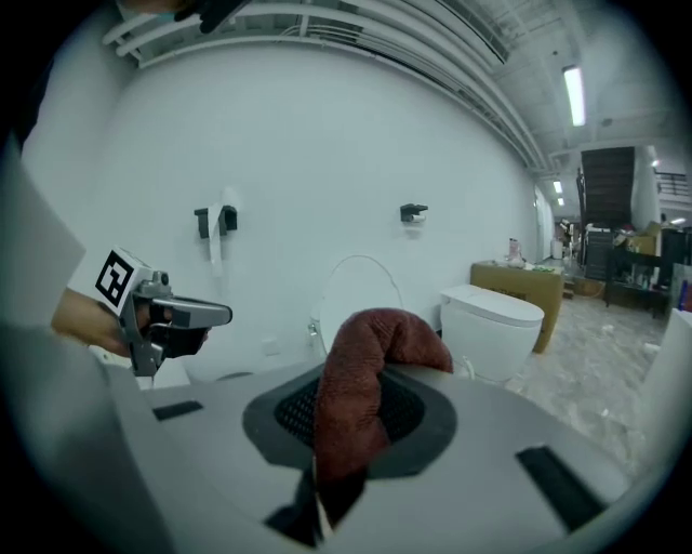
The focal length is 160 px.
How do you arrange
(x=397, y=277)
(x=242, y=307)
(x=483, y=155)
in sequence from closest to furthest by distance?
1. (x=242, y=307)
2. (x=397, y=277)
3. (x=483, y=155)

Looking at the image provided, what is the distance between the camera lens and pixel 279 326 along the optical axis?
2.764 feet

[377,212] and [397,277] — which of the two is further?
[397,277]

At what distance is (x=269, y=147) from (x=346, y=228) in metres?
0.628

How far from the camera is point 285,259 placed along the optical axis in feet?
2.663

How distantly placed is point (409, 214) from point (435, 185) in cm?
45.2

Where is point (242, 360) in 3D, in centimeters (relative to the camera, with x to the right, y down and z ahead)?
(-64.0, 49.2, 78.3)

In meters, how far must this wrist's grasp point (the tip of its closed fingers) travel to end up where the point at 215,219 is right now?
0.782

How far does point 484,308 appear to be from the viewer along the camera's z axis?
0.798 metres

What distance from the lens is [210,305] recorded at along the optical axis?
0.579 feet

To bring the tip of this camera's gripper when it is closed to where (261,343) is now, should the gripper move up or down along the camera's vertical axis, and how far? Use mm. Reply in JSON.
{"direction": "down", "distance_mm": 326}

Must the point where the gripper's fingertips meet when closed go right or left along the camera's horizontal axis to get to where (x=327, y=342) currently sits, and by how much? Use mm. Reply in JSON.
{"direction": "left", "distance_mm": 83}

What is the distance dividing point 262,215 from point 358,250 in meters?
0.560

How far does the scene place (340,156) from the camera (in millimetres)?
827

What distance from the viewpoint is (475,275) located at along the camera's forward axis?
1378mm

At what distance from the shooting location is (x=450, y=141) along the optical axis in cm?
112.9

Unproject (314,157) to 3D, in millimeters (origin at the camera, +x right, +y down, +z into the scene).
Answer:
(-214, -665, 777)

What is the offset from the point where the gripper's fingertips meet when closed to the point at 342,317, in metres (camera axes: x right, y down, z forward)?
(-0.031, 0.099, 0.483)

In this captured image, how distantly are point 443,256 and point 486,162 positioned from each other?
1.486 metres

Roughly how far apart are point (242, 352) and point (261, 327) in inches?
7.87

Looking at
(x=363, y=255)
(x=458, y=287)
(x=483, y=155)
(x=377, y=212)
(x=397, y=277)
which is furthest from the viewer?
(x=483, y=155)

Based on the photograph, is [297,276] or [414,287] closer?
[297,276]

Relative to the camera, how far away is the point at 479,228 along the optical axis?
55.14 inches

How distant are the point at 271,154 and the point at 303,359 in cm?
119.3

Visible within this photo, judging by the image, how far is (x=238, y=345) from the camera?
2.520ft

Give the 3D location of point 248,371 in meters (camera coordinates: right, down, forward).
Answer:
(-0.626, 0.572, 0.798)

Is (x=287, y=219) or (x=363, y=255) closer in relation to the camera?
(x=363, y=255)
